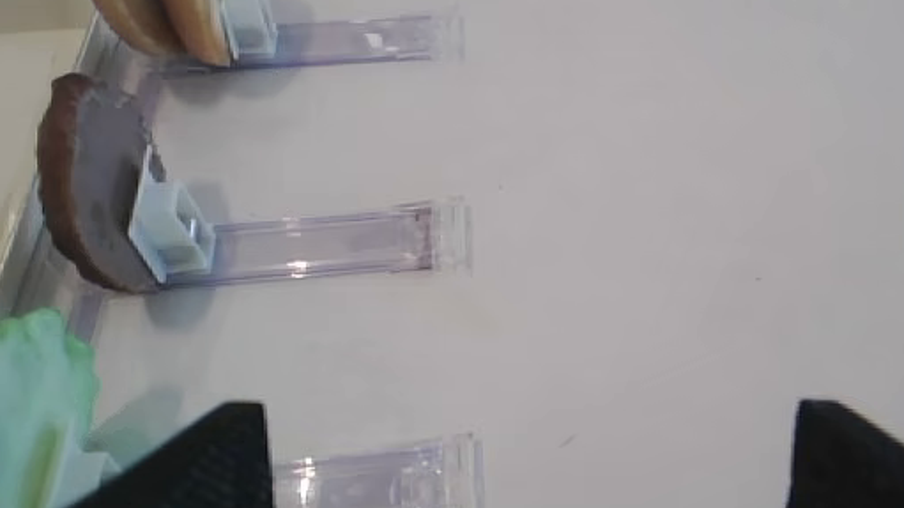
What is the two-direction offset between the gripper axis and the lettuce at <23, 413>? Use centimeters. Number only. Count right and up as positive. (-16.4, -7.7)
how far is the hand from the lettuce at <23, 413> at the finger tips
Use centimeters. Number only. 23.2
